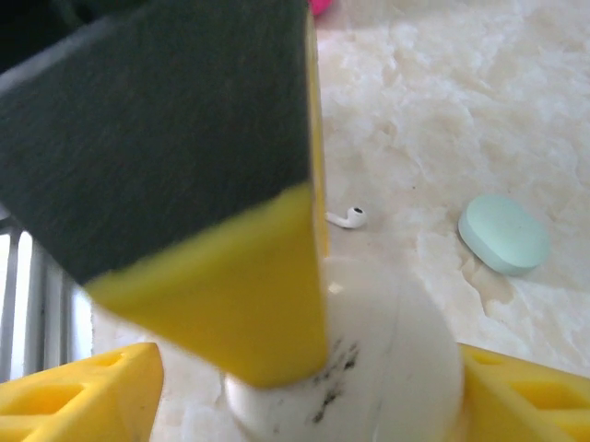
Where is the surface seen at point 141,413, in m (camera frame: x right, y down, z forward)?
(-0.036, 0.044, 0.083)

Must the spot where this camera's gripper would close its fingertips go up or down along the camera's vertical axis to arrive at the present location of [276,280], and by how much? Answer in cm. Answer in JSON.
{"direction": "up", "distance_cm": 2.7}

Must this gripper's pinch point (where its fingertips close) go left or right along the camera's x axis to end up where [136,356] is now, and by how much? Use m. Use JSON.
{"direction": "left", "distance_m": 0.036}

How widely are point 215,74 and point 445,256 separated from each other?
0.251m

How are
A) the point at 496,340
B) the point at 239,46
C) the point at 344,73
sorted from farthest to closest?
the point at 344,73 → the point at 496,340 → the point at 239,46

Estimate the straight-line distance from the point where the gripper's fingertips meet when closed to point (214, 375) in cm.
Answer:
16.4

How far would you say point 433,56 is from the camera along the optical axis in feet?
1.155

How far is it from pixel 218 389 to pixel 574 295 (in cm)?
24.7

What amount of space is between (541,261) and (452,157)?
10.9cm

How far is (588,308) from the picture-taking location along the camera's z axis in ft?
0.791

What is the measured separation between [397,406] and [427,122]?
11.52 inches

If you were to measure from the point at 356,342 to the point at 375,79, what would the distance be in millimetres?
321

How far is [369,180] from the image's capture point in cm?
29.4

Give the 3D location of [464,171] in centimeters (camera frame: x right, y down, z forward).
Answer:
(13.7, -4.3, 29.3)

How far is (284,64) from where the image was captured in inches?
1.76

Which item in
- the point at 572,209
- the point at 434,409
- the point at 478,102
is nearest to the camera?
the point at 434,409

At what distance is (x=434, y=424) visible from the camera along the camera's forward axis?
0.071m

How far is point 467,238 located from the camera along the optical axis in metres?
0.257

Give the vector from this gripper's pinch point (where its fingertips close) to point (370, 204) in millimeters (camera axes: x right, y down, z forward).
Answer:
(58, -51, 191)

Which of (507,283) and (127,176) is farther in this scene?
(507,283)

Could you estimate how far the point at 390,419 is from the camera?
7.0 centimetres

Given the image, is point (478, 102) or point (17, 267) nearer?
point (17, 267)

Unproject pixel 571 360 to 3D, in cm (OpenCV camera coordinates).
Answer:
(17.5, 8.6, 22.8)

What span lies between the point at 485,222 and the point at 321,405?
218 millimetres

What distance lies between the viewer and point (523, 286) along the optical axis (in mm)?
250

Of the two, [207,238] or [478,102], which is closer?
[207,238]

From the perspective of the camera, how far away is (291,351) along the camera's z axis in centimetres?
6.6
